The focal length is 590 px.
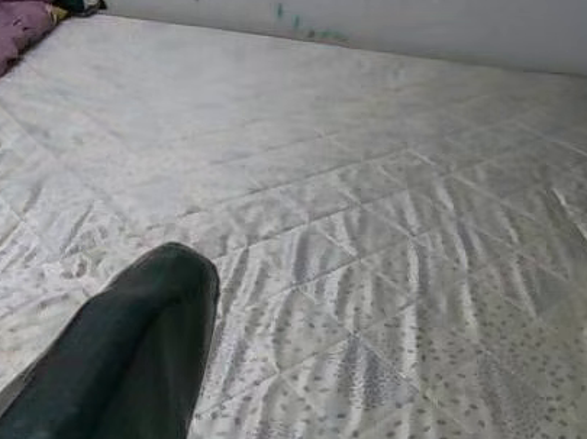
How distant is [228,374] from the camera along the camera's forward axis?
0.57 m

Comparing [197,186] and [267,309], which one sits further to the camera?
[197,186]

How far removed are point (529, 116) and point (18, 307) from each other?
936 mm

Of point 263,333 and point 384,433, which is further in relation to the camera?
point 263,333

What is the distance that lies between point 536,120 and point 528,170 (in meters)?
0.22

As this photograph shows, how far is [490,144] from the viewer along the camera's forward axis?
1.02 metres

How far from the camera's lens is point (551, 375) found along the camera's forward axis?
0.59 metres

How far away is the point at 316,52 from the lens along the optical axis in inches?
52.13

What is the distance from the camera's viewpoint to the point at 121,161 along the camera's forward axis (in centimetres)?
89.0

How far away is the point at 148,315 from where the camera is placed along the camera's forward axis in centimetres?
7.4

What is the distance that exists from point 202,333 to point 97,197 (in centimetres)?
75.7

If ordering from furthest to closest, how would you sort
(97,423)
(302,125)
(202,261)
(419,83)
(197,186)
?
1. (419,83)
2. (302,125)
3. (197,186)
4. (202,261)
5. (97,423)

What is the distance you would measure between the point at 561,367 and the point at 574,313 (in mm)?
98

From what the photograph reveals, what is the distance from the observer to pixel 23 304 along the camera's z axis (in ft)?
2.10

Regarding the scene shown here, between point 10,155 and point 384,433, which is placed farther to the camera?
point 10,155

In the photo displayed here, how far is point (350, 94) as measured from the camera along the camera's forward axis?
115.0 cm

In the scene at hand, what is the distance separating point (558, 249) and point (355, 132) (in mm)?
403

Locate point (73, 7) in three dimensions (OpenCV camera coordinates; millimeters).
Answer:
(-469, -454, 1364)

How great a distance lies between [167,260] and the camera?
3.54 inches

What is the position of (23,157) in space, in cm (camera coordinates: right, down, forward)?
(-37.6, -8.6, 88.6)

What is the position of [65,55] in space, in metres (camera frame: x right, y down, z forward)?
(-0.430, -0.311, 1.204)

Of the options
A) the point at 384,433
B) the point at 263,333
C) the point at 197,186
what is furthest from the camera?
the point at 197,186

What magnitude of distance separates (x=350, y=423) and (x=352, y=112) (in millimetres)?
680
